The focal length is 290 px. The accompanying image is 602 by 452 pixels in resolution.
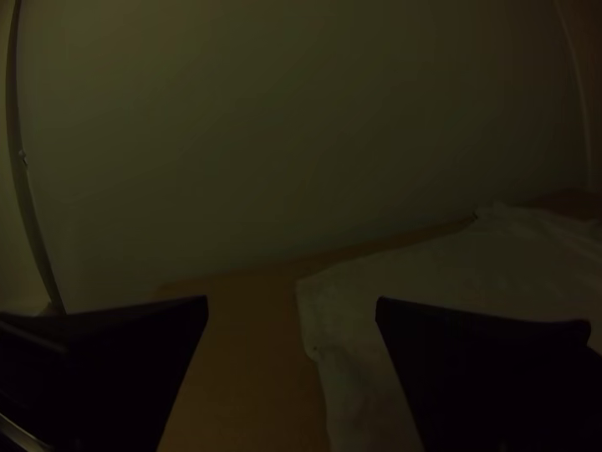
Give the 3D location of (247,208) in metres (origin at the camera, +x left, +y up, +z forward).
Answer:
(0.106, 0.034, 0.563)

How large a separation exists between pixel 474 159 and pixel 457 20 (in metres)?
0.355

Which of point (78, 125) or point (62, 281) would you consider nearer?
point (78, 125)

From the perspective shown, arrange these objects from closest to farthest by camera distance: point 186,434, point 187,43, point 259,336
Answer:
point 186,434
point 259,336
point 187,43

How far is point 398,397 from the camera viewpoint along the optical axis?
0.201 metres

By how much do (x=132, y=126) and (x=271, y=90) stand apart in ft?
0.938

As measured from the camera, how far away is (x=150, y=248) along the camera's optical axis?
55.7 centimetres

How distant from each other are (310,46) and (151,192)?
0.427m

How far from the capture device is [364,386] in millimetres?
222

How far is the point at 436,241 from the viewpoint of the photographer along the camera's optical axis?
48.9cm

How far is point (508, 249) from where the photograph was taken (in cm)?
38.6

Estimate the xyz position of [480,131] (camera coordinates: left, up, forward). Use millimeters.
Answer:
(-436, 229, 577)

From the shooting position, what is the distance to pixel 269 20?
457 millimetres

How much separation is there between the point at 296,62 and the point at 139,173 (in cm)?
37.9

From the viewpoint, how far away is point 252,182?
54.9 centimetres

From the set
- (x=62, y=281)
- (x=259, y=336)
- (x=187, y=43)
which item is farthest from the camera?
(x=62, y=281)

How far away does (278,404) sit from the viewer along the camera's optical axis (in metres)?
0.221

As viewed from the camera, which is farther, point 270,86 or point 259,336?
point 270,86

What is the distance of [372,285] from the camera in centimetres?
39.4

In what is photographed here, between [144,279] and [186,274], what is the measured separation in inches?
4.25

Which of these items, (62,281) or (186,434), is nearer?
(186,434)

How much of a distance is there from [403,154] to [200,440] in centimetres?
59.2

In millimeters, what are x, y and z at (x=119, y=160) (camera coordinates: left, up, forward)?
(368, 136, 497)
